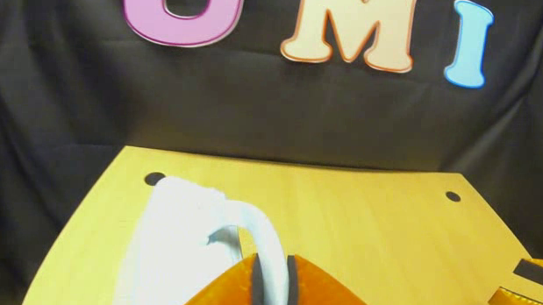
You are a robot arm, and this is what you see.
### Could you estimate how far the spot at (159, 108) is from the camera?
Somewhere near 0.650 m.

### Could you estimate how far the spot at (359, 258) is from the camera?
Somewhere near 0.495 m.

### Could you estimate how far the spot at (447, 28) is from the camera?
Somewhere near 0.546 m.

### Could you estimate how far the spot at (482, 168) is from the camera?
Somewhere near 0.739 m.

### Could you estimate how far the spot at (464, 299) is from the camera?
Somewhere near 0.383 m.

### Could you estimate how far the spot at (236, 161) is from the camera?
Somewhere near 0.747 m.

